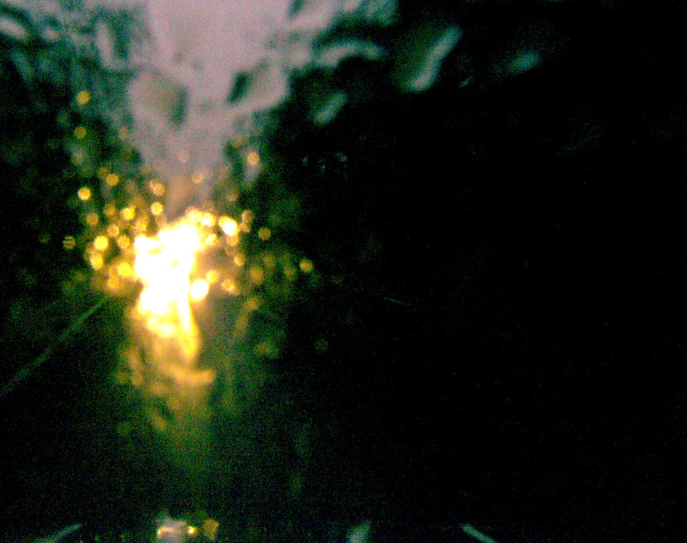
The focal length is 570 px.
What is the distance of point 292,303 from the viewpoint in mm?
13275

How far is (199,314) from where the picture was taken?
36.7ft

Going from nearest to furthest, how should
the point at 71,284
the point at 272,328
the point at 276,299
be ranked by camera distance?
the point at 71,284
the point at 272,328
the point at 276,299

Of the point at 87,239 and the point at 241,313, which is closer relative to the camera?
the point at 241,313

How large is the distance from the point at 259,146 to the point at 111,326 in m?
58.4

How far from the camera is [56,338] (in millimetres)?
8671

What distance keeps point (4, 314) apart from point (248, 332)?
157 inches

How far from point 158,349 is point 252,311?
13.4 feet

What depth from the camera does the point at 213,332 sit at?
30.5 feet

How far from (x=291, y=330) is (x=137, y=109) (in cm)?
3013

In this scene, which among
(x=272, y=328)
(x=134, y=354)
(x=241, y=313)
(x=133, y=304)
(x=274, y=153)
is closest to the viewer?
(x=134, y=354)

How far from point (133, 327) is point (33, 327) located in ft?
7.01

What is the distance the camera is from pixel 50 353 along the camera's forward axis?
743 cm

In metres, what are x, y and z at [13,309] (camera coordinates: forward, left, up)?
(8.38, 5.29, -0.68)

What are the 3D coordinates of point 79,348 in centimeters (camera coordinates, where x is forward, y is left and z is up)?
(788, 382, -119)

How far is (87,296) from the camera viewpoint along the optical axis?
14.5 meters

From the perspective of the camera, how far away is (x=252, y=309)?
11961mm

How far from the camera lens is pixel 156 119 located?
34.3 metres

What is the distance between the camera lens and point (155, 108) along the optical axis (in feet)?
111

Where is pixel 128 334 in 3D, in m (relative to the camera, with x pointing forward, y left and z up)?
(9.01, 3.48, -1.08)

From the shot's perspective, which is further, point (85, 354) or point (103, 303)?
point (103, 303)

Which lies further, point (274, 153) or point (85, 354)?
point (274, 153)

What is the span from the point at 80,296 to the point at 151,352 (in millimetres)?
8625
